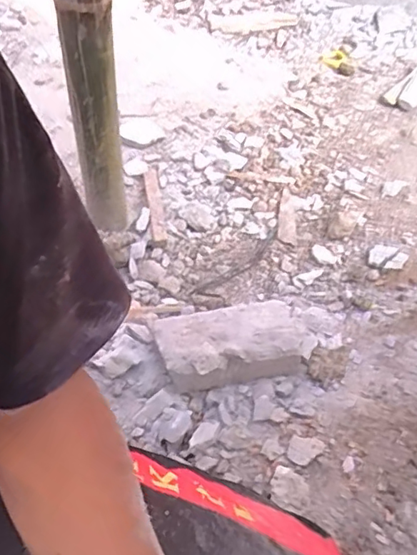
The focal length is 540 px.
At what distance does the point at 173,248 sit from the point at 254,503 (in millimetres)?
507

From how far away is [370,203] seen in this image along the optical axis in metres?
1.015

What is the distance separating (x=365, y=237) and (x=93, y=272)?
0.707m

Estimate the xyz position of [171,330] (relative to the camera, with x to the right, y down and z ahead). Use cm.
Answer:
(-5.6, 7.8, 80.1)

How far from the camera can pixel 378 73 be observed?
1.286 m

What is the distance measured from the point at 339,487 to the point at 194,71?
3.273ft

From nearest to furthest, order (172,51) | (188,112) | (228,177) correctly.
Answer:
(228,177) < (188,112) < (172,51)

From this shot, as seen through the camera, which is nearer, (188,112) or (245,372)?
(245,372)

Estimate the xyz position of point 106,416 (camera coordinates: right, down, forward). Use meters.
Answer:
(-0.073, 0.100, 0.390)

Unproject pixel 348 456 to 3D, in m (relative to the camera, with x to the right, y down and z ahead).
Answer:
(0.183, 0.233, 0.715)

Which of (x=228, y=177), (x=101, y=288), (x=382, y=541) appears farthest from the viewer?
(x=228, y=177)

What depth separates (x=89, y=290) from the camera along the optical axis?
1.167ft

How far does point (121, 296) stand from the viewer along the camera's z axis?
0.391 m

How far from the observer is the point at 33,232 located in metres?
0.279

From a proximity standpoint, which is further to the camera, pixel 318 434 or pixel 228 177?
pixel 228 177

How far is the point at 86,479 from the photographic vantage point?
353 mm

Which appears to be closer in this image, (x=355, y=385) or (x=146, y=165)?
(x=355, y=385)

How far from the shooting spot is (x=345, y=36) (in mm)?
1391

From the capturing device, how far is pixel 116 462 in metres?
0.367

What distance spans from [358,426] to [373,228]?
1.247ft

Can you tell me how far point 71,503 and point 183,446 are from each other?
41.4cm

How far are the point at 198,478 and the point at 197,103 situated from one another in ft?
2.957

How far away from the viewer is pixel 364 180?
1.055m
